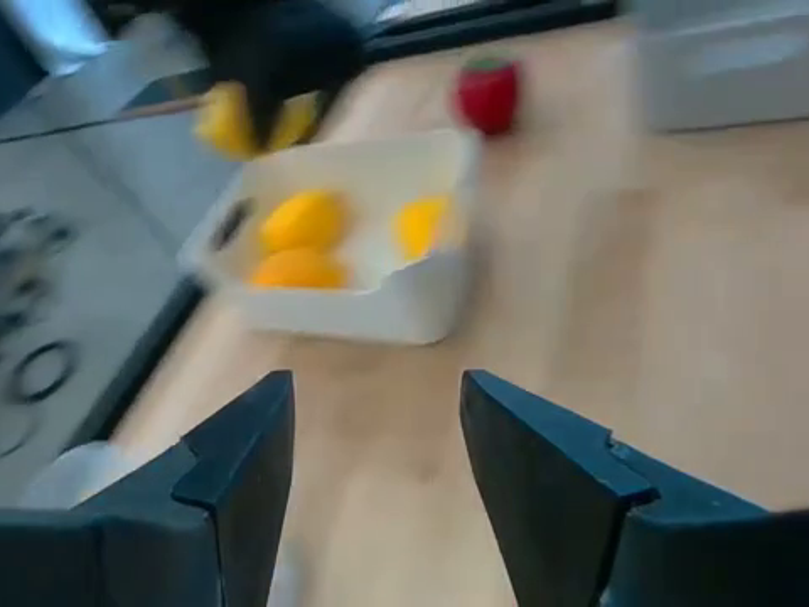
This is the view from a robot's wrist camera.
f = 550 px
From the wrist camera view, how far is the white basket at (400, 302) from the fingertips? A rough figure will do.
The gap is 9 inches.
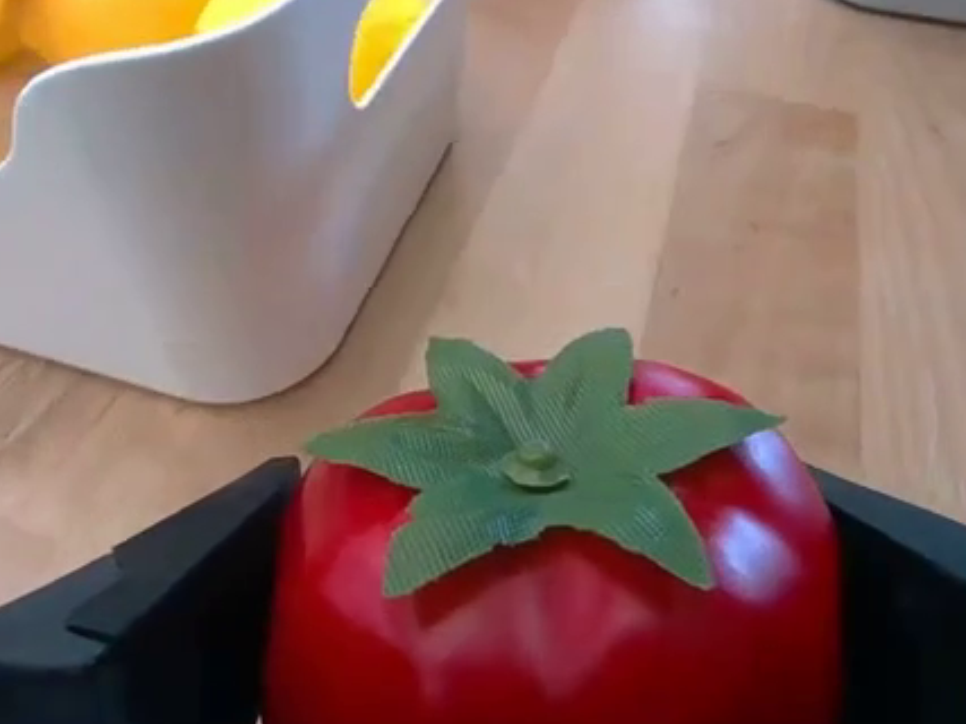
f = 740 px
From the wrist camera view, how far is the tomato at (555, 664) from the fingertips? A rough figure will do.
The gap is 2 inches.
